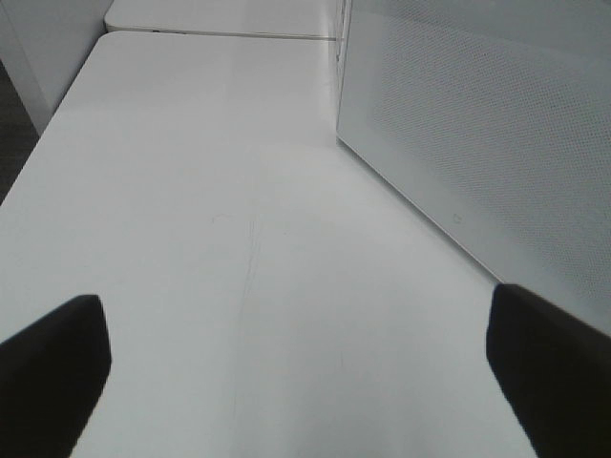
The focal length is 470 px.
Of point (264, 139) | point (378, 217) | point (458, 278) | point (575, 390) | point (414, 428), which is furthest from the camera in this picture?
point (264, 139)

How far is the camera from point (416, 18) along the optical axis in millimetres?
365

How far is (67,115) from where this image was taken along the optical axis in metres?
0.561

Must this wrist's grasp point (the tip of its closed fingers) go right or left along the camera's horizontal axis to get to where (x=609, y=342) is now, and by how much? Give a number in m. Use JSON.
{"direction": "right", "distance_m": 0.059}

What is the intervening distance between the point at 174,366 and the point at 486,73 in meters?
0.314

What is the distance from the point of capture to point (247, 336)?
38.0 centimetres

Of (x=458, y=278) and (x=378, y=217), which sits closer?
(x=458, y=278)

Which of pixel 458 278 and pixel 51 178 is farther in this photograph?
pixel 51 178

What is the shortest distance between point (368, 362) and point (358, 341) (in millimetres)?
19

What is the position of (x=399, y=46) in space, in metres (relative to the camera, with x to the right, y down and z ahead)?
(0.079, -0.134, 0.393)

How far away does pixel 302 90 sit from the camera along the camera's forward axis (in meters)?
0.609

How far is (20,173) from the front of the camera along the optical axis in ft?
1.630

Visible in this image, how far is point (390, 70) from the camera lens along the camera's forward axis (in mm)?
412

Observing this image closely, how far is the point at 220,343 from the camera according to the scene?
37.5 cm

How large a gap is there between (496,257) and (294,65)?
386mm

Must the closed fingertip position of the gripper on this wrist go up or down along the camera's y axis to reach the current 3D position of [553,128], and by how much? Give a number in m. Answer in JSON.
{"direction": "up", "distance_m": 0.083}

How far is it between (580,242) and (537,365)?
26.4 cm

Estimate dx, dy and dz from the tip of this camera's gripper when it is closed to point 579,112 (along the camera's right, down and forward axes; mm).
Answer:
(167, -90, 167)

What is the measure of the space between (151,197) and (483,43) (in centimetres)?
33.3

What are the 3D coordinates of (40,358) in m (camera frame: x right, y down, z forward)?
(-0.051, 0.029, 0.092)

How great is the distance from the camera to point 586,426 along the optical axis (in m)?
0.086

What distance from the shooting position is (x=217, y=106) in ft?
1.909

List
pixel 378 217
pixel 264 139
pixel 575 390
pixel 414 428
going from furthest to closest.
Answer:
pixel 264 139
pixel 378 217
pixel 414 428
pixel 575 390

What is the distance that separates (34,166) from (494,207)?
456 millimetres

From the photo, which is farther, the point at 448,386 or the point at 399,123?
the point at 399,123

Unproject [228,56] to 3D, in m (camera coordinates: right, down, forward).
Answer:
(-0.105, -0.211, 0.659)

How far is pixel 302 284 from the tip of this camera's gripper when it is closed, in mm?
295
